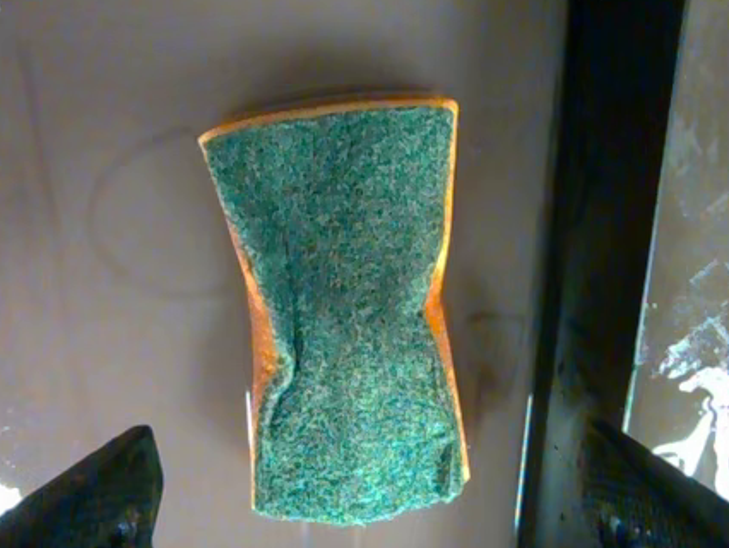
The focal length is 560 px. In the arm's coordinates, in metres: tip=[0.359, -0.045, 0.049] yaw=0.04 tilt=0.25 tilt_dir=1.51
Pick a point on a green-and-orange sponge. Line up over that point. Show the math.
Green-and-orange sponge: at (346, 309)
Spot straight below the gripper: (365, 381)
Gap right in the picture ≈ -0.004 m
Gap up in the picture ≈ 0.017 m
Picture right, in the arm's axes = (cos(yaw), sin(yaw)) = (cos(0.04), sin(0.04)) = (0.999, 0.040)
Picture up, in the arm's axes = (-sin(yaw), cos(yaw)) = (-0.040, 0.999)
Move = gap right · picture right + gap up · picture up = -0.004 · (0.999, 0.040) + 0.017 · (-0.040, 0.999) = (-0.005, 0.017) m
Target = tip + move = (0.359, -0.045) + (-0.005, 0.017) = (0.354, -0.028) m
Length of the move = √((-0.005)² + 0.017²) = 0.018 m
Lined up to begin with (within 0.02 m)? 0.018 < 0.02, so yes
